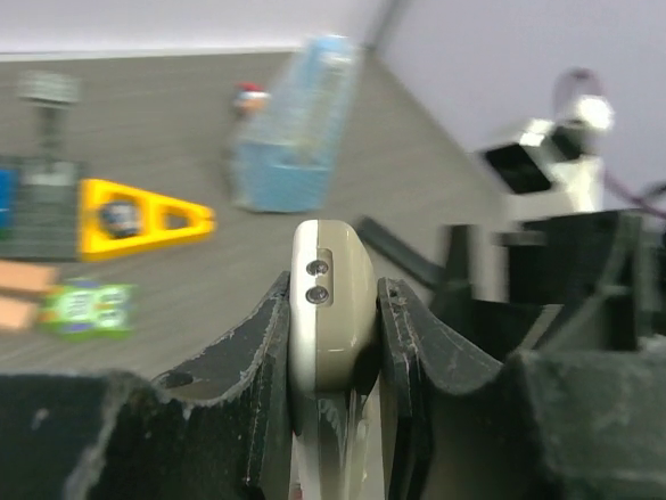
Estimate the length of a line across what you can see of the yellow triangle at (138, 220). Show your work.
Actual size ≈ 13.0 cm
Edges: (80, 220), (213, 220)
Size in pixels = 213 − 80 = 133 px
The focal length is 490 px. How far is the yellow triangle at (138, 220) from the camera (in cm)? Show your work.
Depth = focal length × actual size / size in pixels = 490 × 13.0 / 133 = 47.9 cm
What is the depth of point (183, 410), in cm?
4.3
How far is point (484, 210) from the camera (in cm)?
82.0
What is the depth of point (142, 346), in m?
0.445
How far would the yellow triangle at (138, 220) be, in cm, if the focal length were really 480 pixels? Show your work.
Depth = focal length × actual size / size in pixels = 480 × 13.0 / 133 = 46.9 cm
